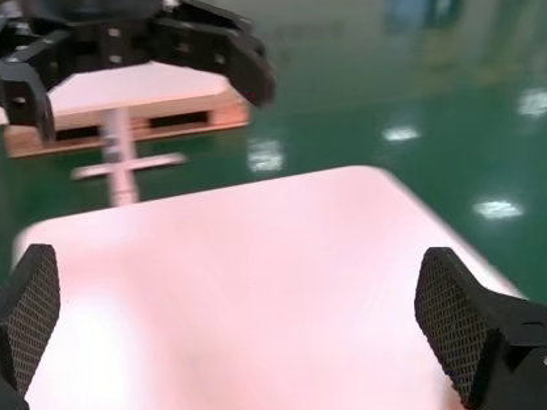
(1) What's the length of the vector from pixel column 100, row 241 to pixel column 295, row 381, in inches? Tell me briefly.
Solution: It's about 13.5 inches.
(2) How far is it from pixel column 404, row 364 over to pixel column 234, row 359, in inches? Tell me briefly.
Solution: Estimated: 7.0 inches.
(3) Where along the depth axis is pixel column 234, row 359, counting from the camera, in inches? Tell me briefly.
Solution: Looks like 23.6 inches.
(4) Is the camera closer to pixel column 308, row 389 than to pixel column 546, row 397?
Solution: No.
(5) How far are pixel column 308, row 389 and pixel column 546, row 397 from each other, in inches? Tell me briefly.
Solution: approx 19.8 inches
(6) What depth does the camera see pixel column 287, row 192 at, in inches? Tell me briefly.
Solution: Somewhere near 35.7 inches.
(7) So which is further, pixel column 295, row 381 or pixel column 100, row 241? Tell me briefly.
Solution: My answer is pixel column 100, row 241.
(8) How far does pixel column 404, row 364 lie from the point of view of this shot, in inches? Tell me briefly.
Solution: Roughly 24.1 inches from the viewpoint.
